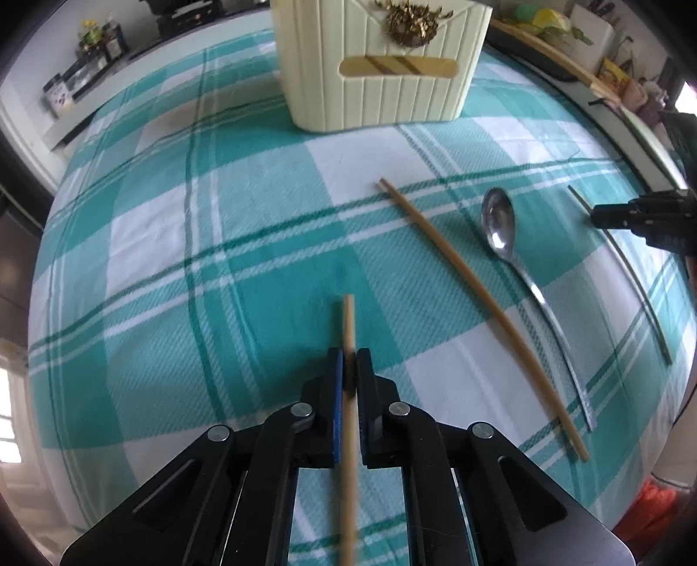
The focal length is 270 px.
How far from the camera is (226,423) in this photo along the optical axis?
0.371ft

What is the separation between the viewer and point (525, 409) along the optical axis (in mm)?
115

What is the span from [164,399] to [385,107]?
25.3cm

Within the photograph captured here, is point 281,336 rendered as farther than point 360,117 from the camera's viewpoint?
No

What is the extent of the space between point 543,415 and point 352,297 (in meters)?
0.13

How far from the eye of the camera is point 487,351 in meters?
0.13

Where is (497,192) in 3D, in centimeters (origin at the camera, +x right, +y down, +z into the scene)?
(9.2, -5.9, 13.9)

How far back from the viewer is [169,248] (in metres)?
0.15

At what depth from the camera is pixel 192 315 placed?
13.4 cm

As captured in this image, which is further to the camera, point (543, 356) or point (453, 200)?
point (453, 200)

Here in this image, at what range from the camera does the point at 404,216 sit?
0.16 m

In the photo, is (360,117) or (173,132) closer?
(360,117)

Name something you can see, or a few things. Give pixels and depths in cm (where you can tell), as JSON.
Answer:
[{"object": "metal spoon", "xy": [498, 226], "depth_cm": 14.2}, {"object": "thin dark stick", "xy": [637, 280]}, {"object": "cream ribbed utensil holder", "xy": [378, 88], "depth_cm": 15.9}, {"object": "wooden chopstick", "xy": [348, 330], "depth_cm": 13.0}]

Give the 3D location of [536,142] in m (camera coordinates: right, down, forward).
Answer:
(0.208, -0.159, 0.206)

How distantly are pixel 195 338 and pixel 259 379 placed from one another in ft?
0.14

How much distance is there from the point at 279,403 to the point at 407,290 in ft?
0.29

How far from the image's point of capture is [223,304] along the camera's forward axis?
136 mm

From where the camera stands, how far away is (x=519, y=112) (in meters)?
0.23
